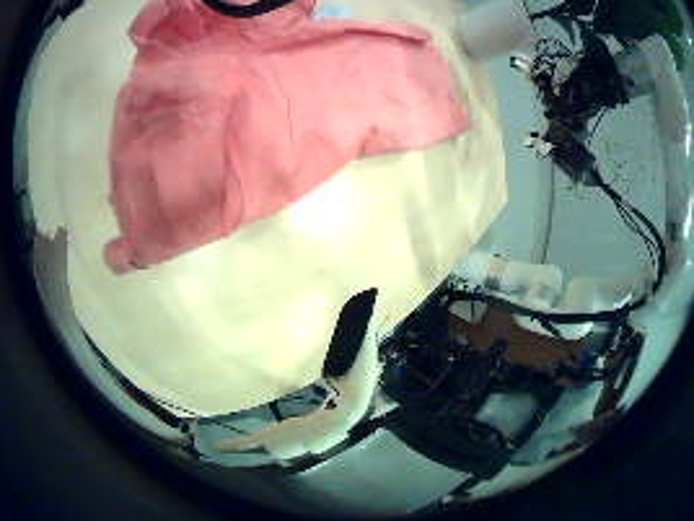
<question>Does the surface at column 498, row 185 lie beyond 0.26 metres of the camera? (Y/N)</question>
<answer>Y</answer>
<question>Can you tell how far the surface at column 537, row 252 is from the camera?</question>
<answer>The camera is 1.036 metres from the surface at column 537, row 252.</answer>
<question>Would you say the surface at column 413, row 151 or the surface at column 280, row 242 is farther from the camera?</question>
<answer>The surface at column 413, row 151 is farther.</answer>
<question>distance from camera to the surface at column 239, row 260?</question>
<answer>Roughly 0.238 metres from the viewpoint.</answer>
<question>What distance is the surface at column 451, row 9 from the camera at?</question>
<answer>Somewhere near 0.167 metres.</answer>
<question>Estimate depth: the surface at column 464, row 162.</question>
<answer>I'd estimate 0.384 metres.</answer>
